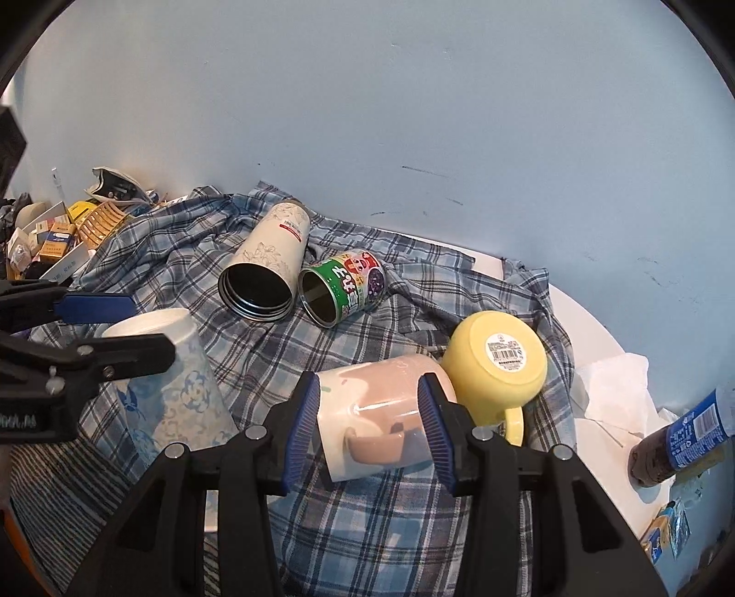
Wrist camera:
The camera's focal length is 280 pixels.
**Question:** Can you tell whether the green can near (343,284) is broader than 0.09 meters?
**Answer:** no

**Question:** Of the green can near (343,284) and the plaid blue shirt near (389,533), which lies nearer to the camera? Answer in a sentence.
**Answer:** Between the green can near (343,284) and the plaid blue shirt near (389,533), the lens is nearest to the plaid blue shirt.

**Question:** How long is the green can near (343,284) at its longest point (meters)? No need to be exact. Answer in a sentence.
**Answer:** The object referred to as the green can near (343,284) is roughly 0.10 meters long.

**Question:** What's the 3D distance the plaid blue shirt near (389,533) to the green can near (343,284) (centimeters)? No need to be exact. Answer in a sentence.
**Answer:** The straight-line distance between the plaid blue shirt near (389,533) and the green can near (343,284) is 23 centimeters.

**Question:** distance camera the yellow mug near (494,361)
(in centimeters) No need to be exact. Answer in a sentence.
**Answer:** The z-distance from the camera to the yellow mug near (494,361) is 18 centimeters.

